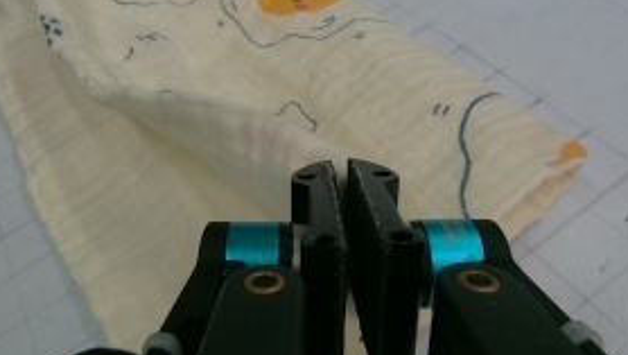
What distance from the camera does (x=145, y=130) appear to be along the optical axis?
0.197m

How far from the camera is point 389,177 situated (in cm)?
10.1

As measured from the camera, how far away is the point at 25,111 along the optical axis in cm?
21.6

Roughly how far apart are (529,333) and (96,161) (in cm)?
17.6

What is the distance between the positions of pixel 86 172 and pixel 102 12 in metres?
0.100

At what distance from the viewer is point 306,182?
9.9 centimetres

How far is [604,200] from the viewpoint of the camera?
15.4 centimetres

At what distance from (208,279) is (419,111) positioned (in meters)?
0.109

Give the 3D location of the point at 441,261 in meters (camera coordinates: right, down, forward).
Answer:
(0.020, 0.013, 0.079)

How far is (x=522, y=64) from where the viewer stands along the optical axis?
19.1cm

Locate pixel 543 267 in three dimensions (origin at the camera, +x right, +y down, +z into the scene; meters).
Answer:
(0.066, 0.026, 0.144)

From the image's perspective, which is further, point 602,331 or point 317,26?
point 317,26

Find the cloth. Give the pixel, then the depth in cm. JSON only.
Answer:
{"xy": [263, 84], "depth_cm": 20.0}

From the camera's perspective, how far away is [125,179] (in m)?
0.184

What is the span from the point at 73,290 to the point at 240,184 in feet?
0.218

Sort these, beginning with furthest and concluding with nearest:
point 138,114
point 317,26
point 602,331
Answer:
point 317,26, point 138,114, point 602,331

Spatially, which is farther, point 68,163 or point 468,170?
point 68,163

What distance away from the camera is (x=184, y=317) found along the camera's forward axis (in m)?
0.070
